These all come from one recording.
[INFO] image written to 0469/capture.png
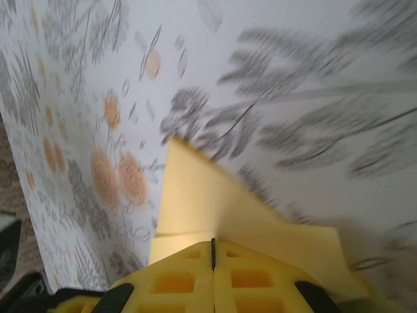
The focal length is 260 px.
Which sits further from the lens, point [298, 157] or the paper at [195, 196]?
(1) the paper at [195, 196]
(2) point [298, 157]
1
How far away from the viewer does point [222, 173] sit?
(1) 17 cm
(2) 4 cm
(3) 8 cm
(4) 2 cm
3
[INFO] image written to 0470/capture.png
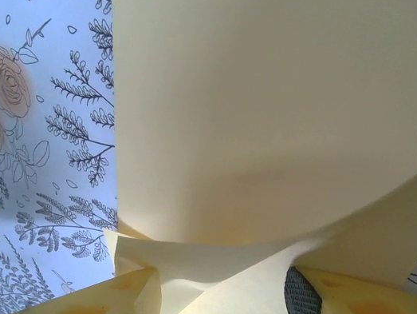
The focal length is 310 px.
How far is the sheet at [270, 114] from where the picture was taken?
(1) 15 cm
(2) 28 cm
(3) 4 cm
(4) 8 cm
4
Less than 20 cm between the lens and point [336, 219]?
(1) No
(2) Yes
2
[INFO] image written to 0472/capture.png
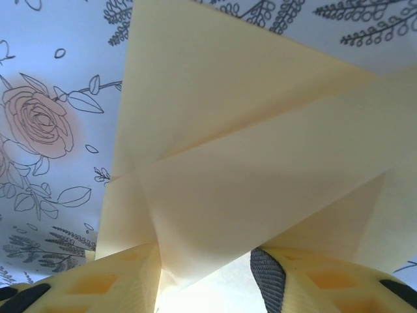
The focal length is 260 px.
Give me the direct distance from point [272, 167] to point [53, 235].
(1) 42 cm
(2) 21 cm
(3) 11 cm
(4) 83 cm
3
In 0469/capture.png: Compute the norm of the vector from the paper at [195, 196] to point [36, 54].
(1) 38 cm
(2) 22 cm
2
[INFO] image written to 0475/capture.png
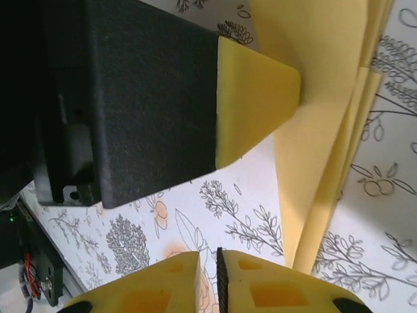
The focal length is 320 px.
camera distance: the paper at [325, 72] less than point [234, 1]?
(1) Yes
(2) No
1
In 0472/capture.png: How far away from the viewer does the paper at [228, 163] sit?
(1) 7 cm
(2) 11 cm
1
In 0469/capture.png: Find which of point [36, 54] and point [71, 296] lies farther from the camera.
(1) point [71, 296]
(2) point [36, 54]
2
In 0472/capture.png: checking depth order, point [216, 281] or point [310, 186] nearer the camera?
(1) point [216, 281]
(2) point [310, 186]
2
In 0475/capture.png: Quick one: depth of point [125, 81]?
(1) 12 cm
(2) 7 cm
2
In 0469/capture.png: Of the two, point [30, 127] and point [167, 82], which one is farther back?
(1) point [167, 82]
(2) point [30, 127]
2
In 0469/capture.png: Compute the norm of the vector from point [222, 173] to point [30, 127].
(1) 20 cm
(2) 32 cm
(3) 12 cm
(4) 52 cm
2
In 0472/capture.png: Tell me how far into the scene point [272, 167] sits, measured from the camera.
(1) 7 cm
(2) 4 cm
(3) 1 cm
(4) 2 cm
1
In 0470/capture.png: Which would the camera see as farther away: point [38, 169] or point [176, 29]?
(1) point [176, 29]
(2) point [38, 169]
2
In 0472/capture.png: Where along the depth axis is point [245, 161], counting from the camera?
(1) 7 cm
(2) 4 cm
1
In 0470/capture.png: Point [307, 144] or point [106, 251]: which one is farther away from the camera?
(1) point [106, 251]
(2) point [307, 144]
1
